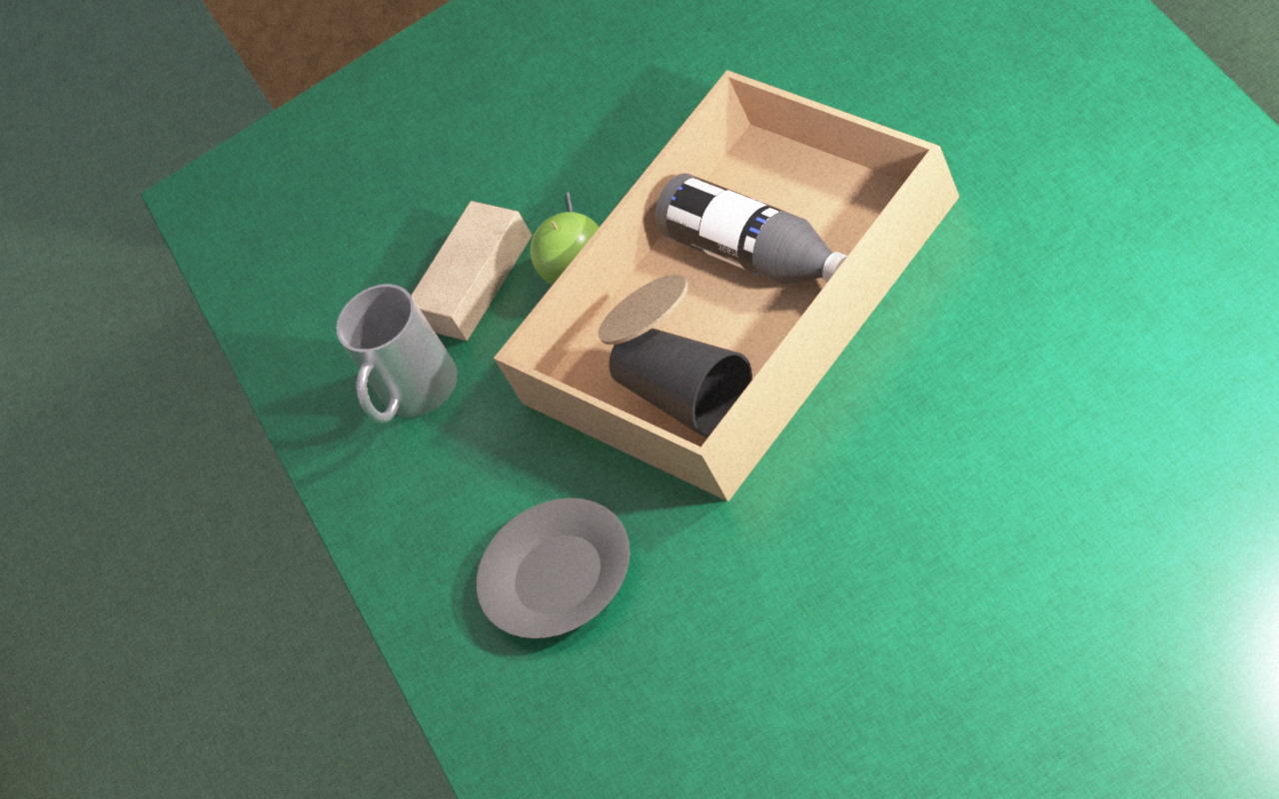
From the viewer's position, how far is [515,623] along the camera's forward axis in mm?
2489

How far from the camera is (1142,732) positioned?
2231 mm

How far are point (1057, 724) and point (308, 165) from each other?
110.8cm

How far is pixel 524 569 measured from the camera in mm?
2534

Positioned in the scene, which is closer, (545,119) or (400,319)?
(400,319)

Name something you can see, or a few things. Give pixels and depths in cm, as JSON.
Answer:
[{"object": "plate", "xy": [553, 567], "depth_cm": 252.4}, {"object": "box", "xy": [471, 269], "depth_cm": 272.7}]

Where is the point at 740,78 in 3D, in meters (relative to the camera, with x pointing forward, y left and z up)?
(2.705, -0.099, 0.314)

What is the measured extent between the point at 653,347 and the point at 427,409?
272mm

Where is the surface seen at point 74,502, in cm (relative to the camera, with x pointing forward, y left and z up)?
(404.5, 82.5, -15.1)

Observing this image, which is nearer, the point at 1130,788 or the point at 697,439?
the point at 1130,788

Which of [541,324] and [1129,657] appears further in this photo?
[541,324]

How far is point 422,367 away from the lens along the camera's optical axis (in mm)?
2649

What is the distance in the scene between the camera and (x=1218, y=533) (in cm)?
231.5

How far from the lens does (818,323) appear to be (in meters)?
2.52

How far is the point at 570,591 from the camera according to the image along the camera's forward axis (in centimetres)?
250.2

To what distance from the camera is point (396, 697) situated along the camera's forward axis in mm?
3642

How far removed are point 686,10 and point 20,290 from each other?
1795 mm

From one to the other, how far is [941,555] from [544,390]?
42.3 centimetres
